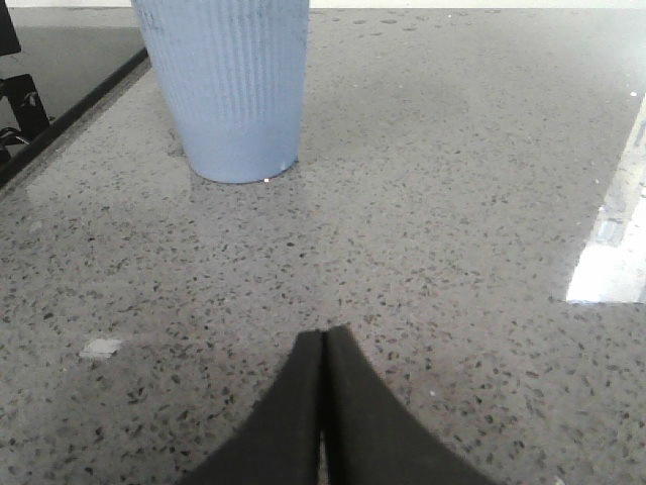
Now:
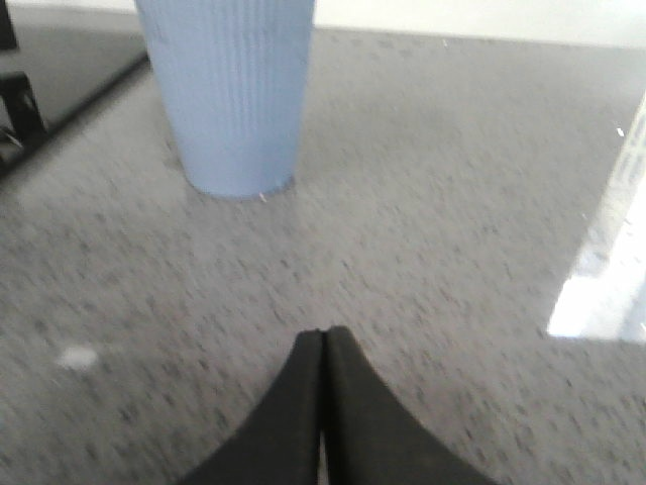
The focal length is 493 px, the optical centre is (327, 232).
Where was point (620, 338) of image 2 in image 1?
[637, 301]
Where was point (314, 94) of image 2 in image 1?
[316, 76]
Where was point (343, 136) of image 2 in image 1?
[347, 116]
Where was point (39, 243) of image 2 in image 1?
[47, 236]
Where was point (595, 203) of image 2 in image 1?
[608, 167]
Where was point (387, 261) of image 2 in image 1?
[393, 236]
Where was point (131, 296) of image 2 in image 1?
[137, 283]
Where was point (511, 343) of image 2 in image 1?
[522, 310]
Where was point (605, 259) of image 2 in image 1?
[620, 222]
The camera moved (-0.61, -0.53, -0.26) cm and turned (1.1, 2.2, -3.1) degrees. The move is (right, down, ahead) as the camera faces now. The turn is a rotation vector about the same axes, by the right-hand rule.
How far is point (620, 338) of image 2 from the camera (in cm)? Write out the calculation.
Same point in image 1: (637, 301)
Lens distortion: small
Corrected for the turn = (637, 301) rotated by (-1.1, -2.2, 3.1) degrees = (608, 325)
Shift in y = 325 - 338 = -13 px
Pixels from centre = 325 - 232 = 93 px
Depth = (focal length * move down - pixels from centre * move ahead) / shift = (493 * (-0.53) - 93 * (-0.26)) / (-13) = (-261.29 - (-24.18)) / (-13) = -237.11 / (-13) = 18.2 cm
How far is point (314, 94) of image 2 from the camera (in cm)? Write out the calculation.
Same point in image 1: (316, 76)
Lens distortion: small
Corrected for the turn = (316, 76) rotated by (-1.1, -2.2, 3.1) degrees = (305, 85)
Shift in x = 305 - 314 = -9 px, too small to triangulate
Depth ≈ 36.8 cm
